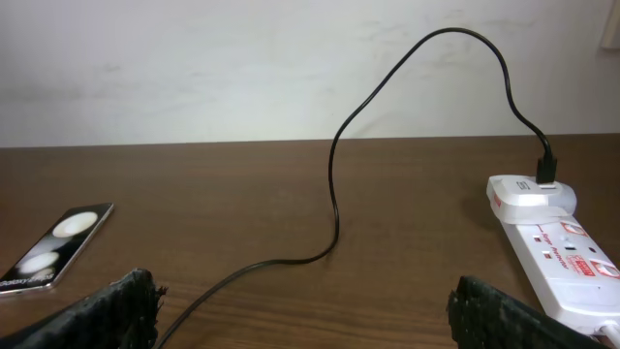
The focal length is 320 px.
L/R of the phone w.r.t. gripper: Left.
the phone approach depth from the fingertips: 21 cm.
